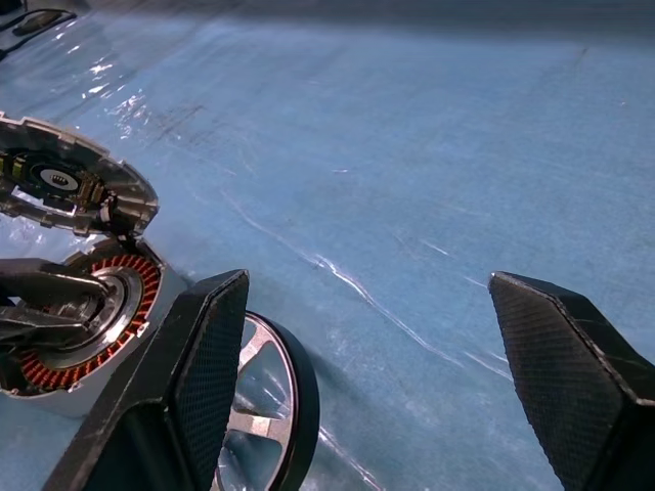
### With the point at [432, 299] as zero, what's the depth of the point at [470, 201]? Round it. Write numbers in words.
Three centimetres

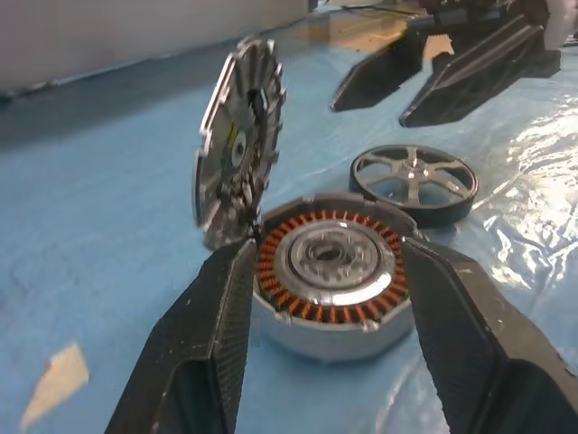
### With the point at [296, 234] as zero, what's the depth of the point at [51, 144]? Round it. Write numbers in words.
Eighteen centimetres

